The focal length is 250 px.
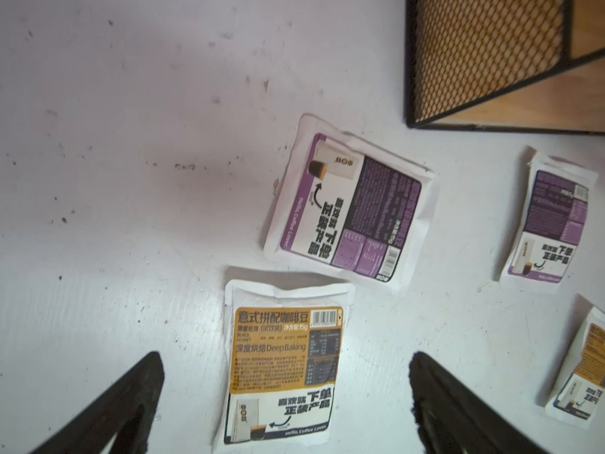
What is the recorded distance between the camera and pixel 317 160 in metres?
0.182

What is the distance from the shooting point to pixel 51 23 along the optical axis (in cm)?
12.6

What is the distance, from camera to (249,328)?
0.174 meters

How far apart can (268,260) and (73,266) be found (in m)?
0.117

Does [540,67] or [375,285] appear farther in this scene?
[375,285]

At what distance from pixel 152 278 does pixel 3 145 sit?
10.1cm

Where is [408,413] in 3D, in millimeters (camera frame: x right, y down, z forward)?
(95, 158, 240)

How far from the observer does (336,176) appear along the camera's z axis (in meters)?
0.186

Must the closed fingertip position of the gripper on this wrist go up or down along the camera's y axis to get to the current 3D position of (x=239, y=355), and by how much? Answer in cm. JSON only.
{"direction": "down", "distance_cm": 3.3}

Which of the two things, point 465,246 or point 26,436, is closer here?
point 26,436

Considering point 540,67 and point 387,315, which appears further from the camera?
point 387,315

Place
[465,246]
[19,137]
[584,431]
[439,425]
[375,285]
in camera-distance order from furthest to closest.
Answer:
[584,431]
[465,246]
[375,285]
[19,137]
[439,425]

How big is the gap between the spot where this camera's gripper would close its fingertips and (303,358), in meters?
0.101

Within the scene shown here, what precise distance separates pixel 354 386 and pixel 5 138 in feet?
0.919

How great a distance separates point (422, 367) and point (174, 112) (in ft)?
0.572

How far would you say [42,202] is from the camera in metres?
0.131

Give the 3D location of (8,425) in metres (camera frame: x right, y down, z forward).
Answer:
(-0.172, 0.109, 0.136)

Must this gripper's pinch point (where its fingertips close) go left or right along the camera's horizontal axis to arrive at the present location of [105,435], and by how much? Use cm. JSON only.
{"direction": "left", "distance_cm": 4.4}

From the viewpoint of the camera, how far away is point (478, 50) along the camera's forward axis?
0.153 m

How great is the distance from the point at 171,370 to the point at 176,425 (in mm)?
38

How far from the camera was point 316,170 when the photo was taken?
0.597 feet

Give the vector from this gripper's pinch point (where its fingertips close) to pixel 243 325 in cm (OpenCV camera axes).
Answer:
(-3.4, 1.4, 7.7)

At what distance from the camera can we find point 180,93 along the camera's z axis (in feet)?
0.493

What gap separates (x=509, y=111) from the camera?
0.226 meters

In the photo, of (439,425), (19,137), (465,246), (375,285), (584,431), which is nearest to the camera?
(439,425)

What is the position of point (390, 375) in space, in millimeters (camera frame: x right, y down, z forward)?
(76, 121, 229)

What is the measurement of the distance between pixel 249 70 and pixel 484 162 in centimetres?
21.7
